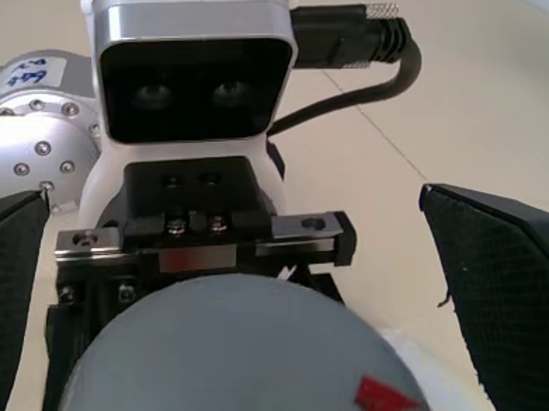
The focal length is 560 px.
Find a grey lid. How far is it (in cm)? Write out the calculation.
Position in the image: (221, 385)
Edge pixels: (69, 384), (416, 384)
Span in the image = 416 − 69 = 347 px
Actual span ≈ 4.5 cm
Depth = focal length × actual span ÷ span in the image = 560 × 4.5 ÷ 347 = 7.3 cm
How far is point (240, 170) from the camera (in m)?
0.15
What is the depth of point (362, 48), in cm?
14.5
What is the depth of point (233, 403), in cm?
6.9
